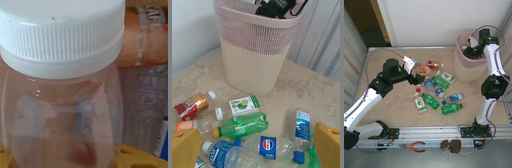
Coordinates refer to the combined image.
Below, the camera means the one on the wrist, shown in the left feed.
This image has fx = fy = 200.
lens-to-pixel [161, 34] distance ... 178 mm
lens-to-pixel [163, 125] distance ... 210 mm
lens-to-pixel [60, 130] distance ... 68 mm
lens-to-pixel [81, 135] distance ... 69 mm
